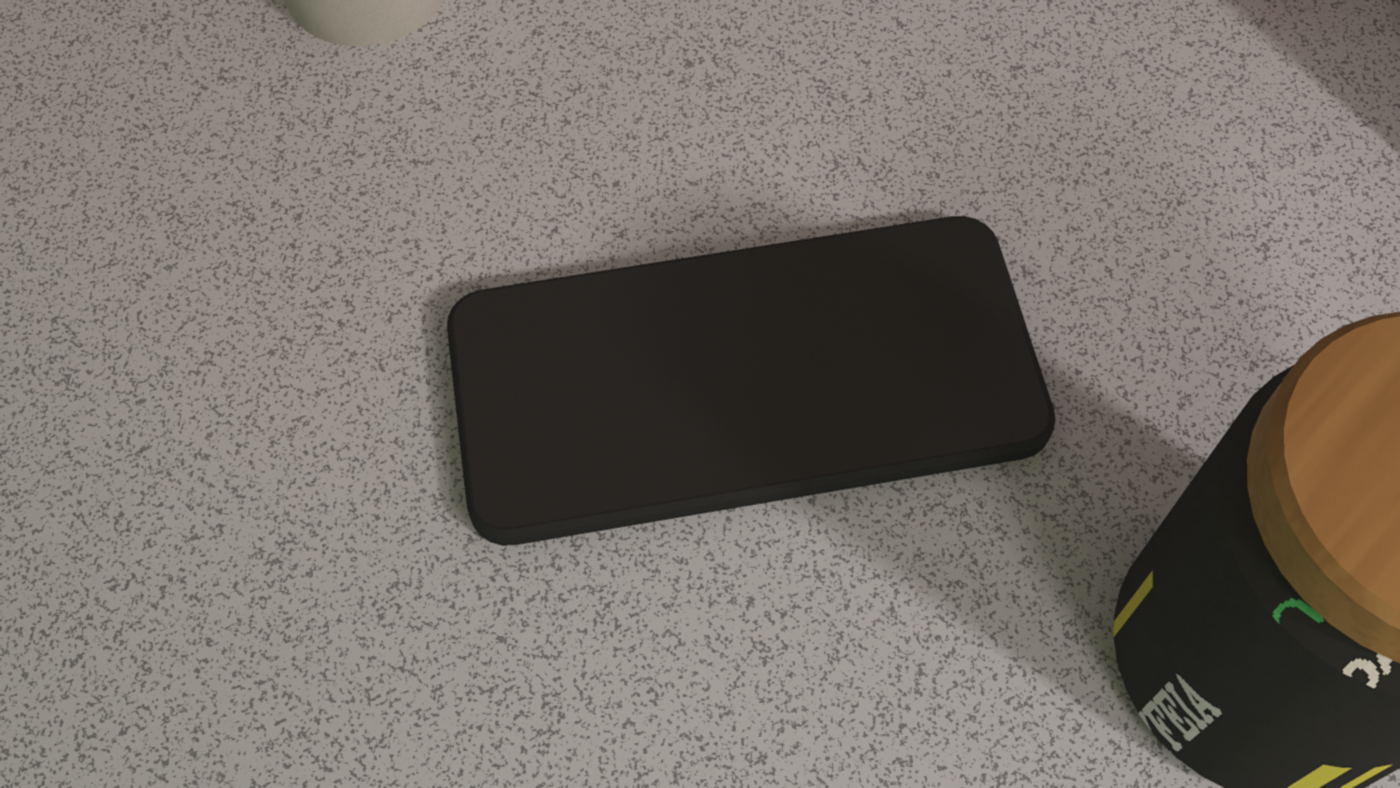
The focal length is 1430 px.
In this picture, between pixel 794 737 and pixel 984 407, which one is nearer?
pixel 794 737

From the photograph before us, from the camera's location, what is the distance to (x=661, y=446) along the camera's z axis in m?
0.35

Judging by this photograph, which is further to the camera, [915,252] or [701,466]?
[915,252]

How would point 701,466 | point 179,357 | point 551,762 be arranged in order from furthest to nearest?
point 179,357 → point 701,466 → point 551,762

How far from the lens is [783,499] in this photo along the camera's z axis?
352 mm

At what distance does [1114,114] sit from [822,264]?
4.06 inches

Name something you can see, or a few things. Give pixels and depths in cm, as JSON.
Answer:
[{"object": "phone", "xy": [741, 379], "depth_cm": 36.1}]

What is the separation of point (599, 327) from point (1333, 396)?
182mm

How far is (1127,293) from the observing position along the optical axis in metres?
0.38

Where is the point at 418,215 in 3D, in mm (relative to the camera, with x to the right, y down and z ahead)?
(-78, -49, 395)

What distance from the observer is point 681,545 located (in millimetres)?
349

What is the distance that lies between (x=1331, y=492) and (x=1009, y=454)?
0.12 meters

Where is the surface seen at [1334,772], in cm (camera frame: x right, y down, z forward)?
(12.7, 7.6, 28.6)

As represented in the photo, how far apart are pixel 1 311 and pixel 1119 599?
0.974 ft

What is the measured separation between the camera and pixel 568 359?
36.4 centimetres

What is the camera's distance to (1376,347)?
25.2cm

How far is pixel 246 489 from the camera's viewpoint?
0.36 metres

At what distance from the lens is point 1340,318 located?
376 millimetres
